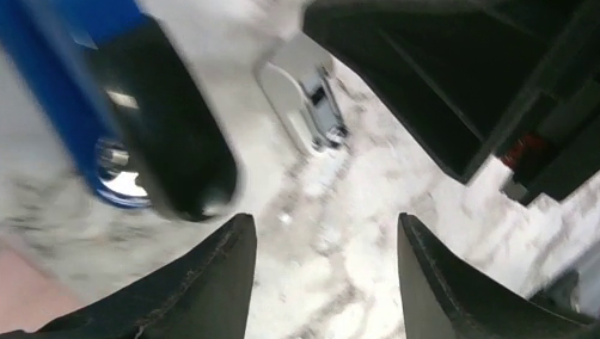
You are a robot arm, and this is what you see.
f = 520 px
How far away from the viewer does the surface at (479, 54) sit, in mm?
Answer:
135 millimeters, roughly.
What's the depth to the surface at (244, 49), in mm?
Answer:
It's about 236 millimeters away.
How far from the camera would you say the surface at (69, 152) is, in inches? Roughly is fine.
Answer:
Maybe 8 inches.
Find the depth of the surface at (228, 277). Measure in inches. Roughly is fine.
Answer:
4 inches, roughly.
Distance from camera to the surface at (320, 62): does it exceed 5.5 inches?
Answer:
Yep.
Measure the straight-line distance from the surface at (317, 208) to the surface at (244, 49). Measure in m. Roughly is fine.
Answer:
Approximately 0.10 meters.
